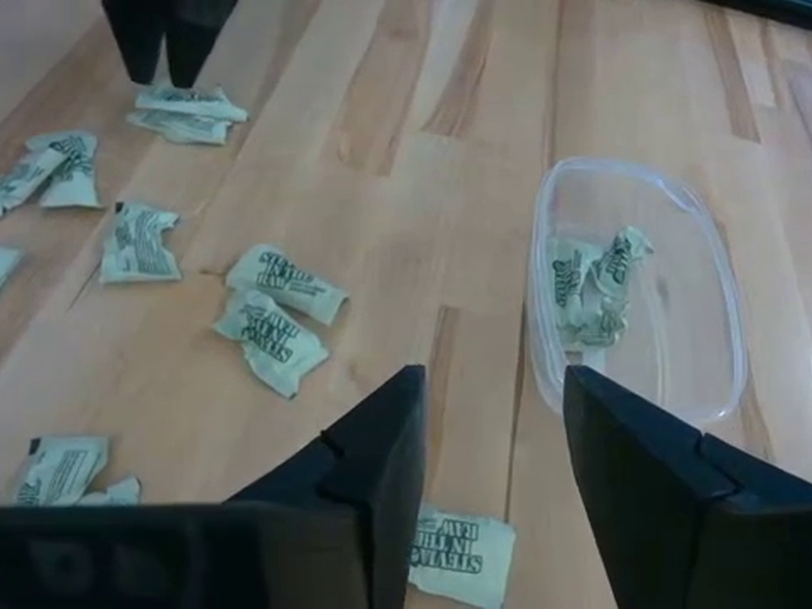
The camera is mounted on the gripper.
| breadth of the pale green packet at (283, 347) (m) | 0.027 |
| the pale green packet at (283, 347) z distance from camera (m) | 0.247 |
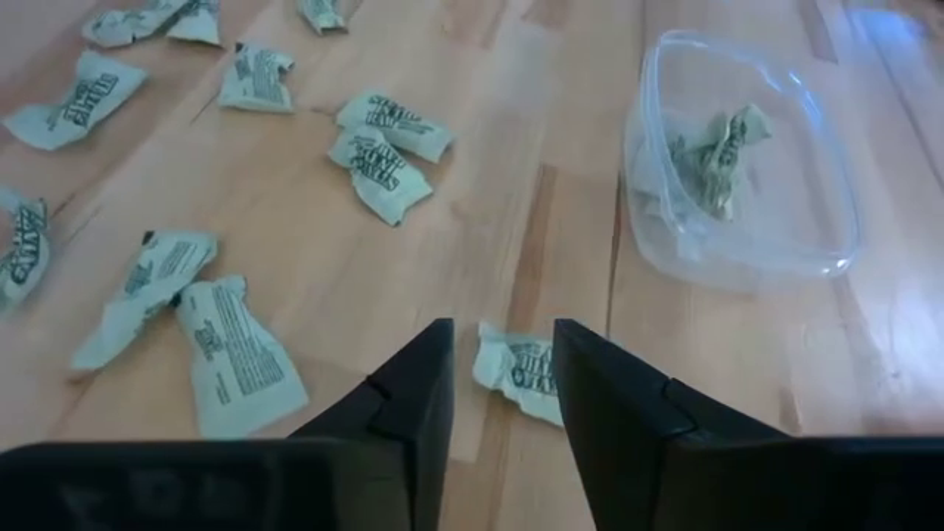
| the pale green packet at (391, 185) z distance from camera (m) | 0.216 |
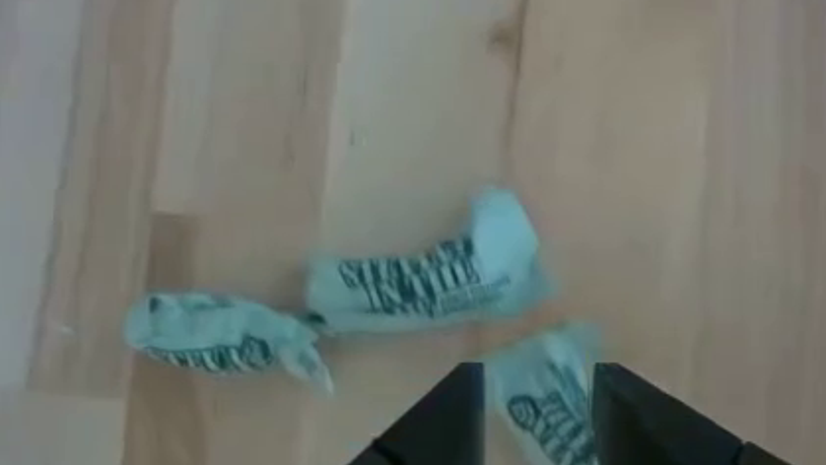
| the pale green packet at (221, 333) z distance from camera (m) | 0.146 |
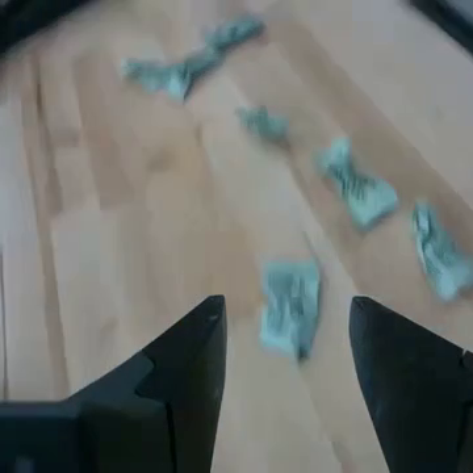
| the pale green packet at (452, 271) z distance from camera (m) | 0.205 |
